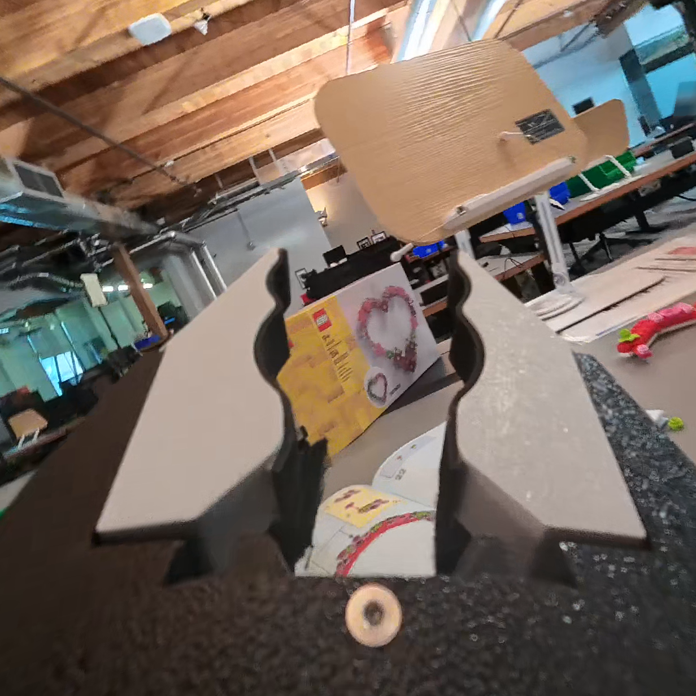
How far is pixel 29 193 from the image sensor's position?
148.83 inches

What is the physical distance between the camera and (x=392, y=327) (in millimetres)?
552

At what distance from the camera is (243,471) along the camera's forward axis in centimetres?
7.2

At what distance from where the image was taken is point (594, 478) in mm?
69

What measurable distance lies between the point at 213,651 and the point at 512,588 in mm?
33

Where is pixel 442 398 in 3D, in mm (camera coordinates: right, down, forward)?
(99, 47, 470)

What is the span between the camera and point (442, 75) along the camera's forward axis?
1.824 ft

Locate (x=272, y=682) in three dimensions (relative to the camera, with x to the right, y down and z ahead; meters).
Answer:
(-0.007, 0.032, 0.049)

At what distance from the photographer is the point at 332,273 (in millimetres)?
3138

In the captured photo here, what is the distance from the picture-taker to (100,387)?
4.280m

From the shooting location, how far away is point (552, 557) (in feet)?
0.212

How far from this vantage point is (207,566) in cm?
7.1

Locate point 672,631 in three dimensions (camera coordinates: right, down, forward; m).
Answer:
(0.037, 0.032, 0.054)
